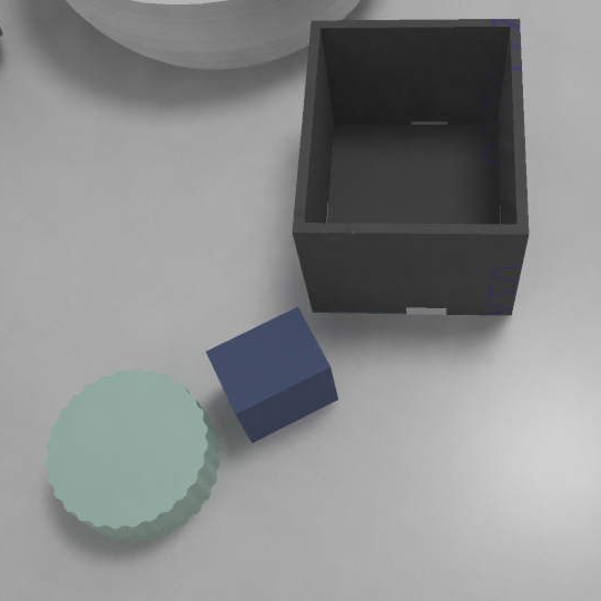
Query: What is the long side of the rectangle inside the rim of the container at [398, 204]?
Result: 66 mm
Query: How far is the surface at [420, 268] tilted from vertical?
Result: 0°
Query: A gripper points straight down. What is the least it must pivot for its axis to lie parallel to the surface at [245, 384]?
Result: 90°
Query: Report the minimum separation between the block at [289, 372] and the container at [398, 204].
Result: 10 mm
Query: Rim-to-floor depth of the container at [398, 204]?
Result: 46 mm
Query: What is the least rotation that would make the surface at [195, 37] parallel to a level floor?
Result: 82°
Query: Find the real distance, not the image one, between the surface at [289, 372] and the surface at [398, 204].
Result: 76 mm
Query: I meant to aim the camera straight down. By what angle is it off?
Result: 27°
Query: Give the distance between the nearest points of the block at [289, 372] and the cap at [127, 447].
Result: 8 mm
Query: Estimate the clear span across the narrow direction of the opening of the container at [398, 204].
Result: 55 mm
